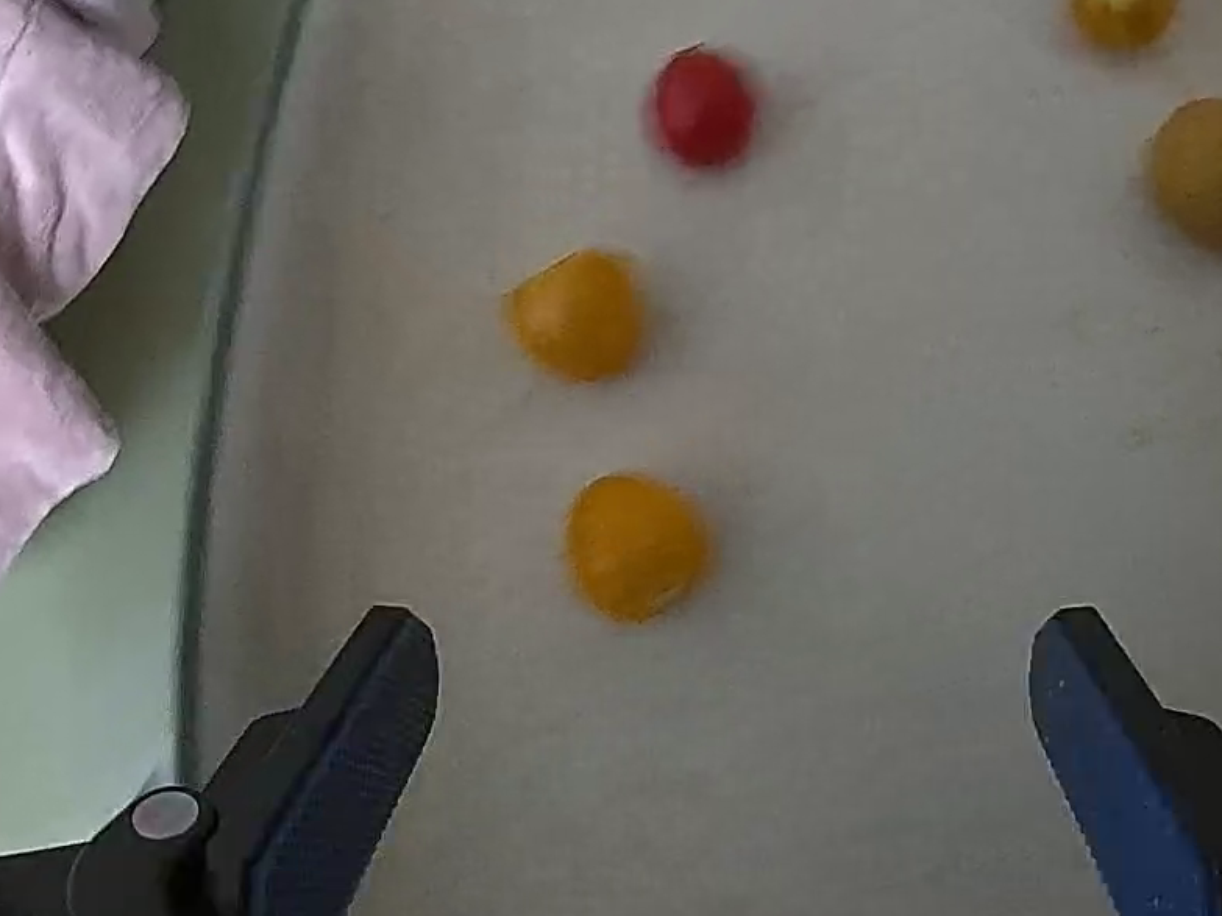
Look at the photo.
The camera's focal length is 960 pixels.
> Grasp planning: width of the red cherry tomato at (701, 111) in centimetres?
Approximately 1.8 centimeters.
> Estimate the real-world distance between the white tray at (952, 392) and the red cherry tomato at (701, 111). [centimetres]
Roughly 6.3 centimeters in a straight line.
